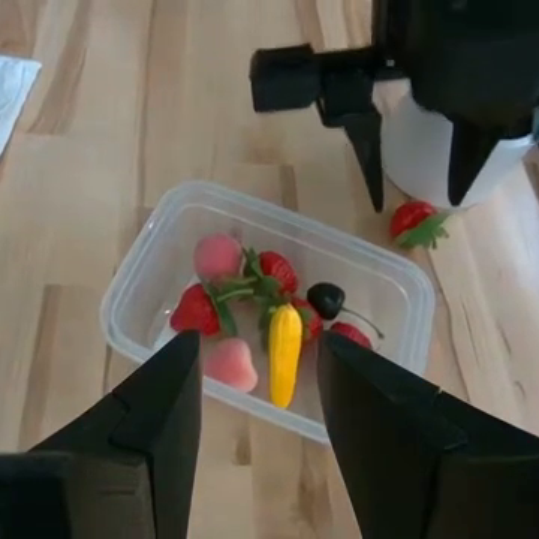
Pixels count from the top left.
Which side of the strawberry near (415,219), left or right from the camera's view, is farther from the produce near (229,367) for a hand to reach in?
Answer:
Right.
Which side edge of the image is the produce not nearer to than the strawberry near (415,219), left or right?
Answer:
Right.
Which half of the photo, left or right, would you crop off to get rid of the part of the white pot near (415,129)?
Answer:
Right.
